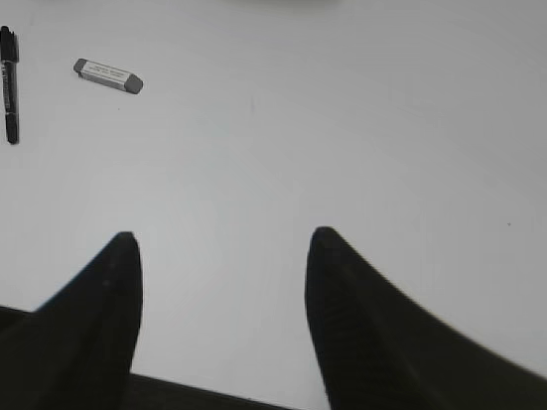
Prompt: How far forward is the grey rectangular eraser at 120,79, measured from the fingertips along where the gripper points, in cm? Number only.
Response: 34

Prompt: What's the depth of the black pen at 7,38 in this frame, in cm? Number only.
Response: 47

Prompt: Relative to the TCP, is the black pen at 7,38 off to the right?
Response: No

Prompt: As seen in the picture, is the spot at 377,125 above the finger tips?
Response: Yes

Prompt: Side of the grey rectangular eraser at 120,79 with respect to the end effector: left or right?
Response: left

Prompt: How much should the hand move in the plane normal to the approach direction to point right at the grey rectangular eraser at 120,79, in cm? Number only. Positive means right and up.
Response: [-9, -4]

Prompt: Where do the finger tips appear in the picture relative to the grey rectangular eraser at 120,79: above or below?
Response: Below

